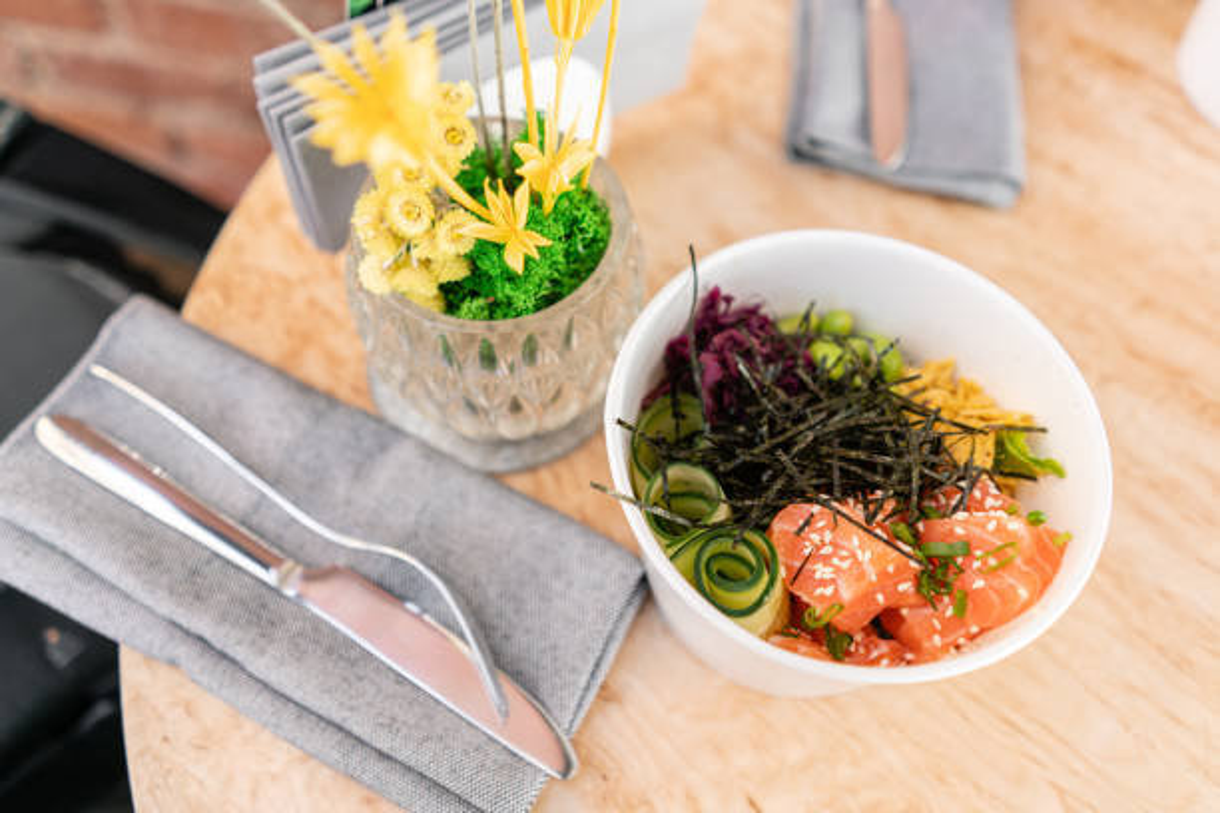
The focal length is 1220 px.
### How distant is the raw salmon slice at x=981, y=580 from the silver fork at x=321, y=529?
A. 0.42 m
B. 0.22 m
B. 0.22 m

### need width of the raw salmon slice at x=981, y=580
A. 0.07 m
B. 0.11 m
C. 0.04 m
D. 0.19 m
C. 0.04 m

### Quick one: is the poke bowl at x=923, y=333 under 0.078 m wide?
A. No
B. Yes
A. No

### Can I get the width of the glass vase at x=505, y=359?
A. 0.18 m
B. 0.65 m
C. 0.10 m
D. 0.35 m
C. 0.10 m

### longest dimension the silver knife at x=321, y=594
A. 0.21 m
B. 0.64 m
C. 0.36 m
A. 0.21 m

